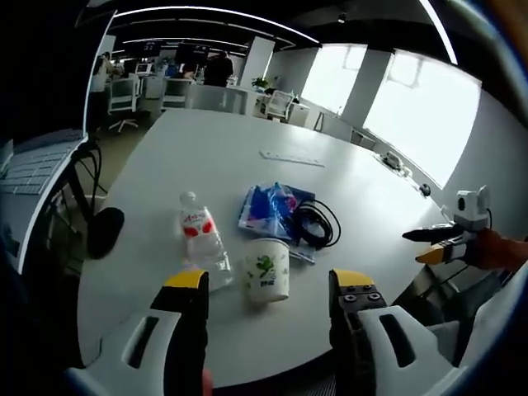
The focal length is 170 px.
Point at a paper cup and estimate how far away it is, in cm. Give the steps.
Position in the image: (268, 268)
Opposite edges: (242, 271), (289, 271)
Size in the image = 289 − 242 = 47 px
Actual size ≈ 6.3 cm
Depth = focal length × actual size ÷ size in the image = 170 × 6.3 ÷ 47 = 22.8 cm
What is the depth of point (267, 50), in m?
4.381
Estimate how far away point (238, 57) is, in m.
4.520
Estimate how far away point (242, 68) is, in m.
4.655
